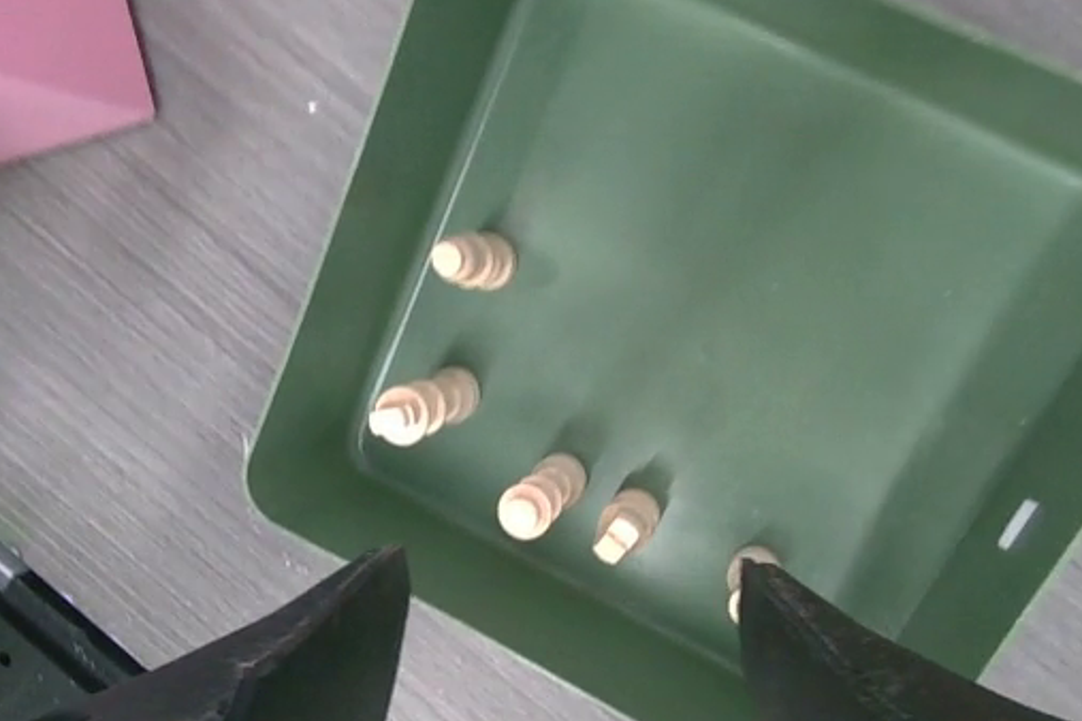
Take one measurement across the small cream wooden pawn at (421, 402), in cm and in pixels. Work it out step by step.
Physical size ~ 1.5 cm
Edge pixels: (412, 382), (435, 431)
Size in the image = sqrt((435 - 412)**2 + (431 - 382)**2) = 54 px
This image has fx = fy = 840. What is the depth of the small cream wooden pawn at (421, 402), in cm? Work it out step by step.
Depth = focal length * physical size / size in the image = 840 * 1.5 / 54 = 23.3 cm
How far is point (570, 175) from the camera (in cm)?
25.1
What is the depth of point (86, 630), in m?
0.333
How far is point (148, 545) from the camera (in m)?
0.316
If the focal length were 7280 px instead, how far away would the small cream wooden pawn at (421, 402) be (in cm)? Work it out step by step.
Depth = focal length * physical size / size in the image = 7280 * 1.5 / 54 = 202.2 cm
